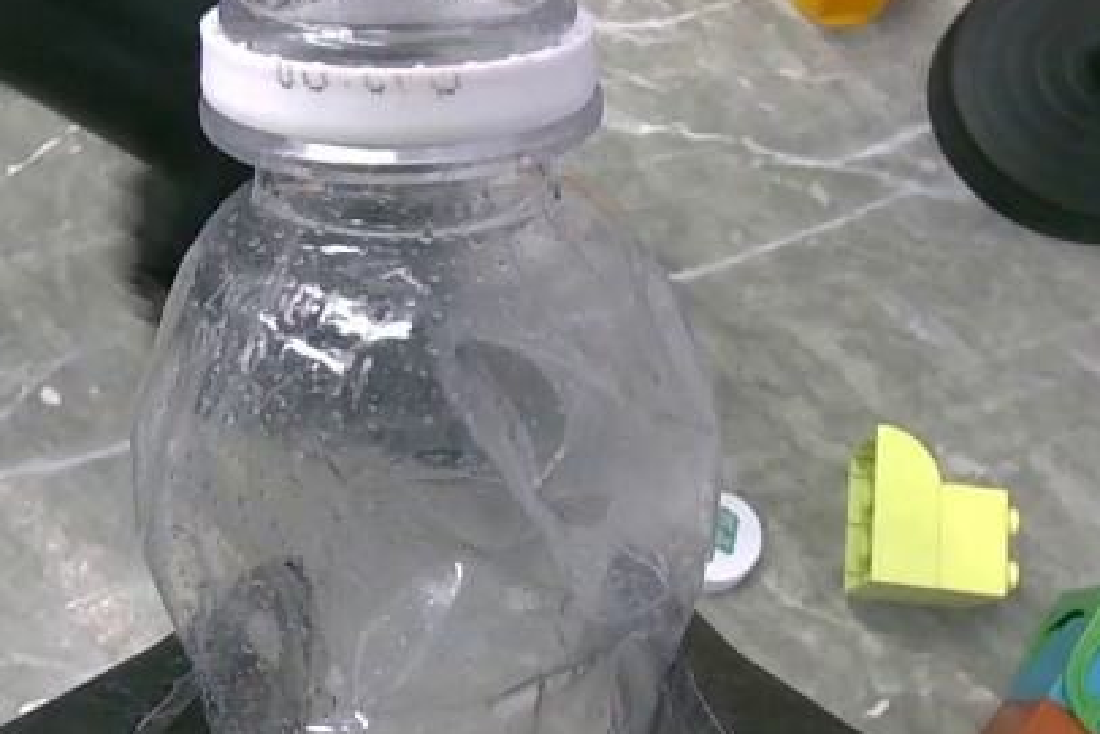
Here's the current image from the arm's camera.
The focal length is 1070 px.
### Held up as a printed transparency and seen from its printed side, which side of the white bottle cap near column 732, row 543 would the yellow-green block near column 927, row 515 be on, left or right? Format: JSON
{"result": "right"}

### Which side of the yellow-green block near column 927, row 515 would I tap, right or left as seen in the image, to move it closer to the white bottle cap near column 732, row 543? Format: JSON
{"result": "right"}

